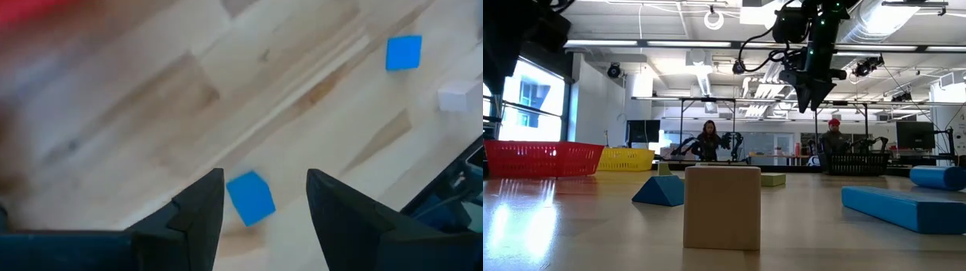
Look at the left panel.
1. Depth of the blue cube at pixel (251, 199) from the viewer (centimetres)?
23.9
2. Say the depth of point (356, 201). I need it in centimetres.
7.5
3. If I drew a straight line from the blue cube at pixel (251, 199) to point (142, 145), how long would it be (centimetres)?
10.7
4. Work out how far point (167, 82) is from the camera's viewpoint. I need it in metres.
0.202
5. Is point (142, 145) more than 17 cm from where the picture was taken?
yes
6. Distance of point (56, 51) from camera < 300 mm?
yes
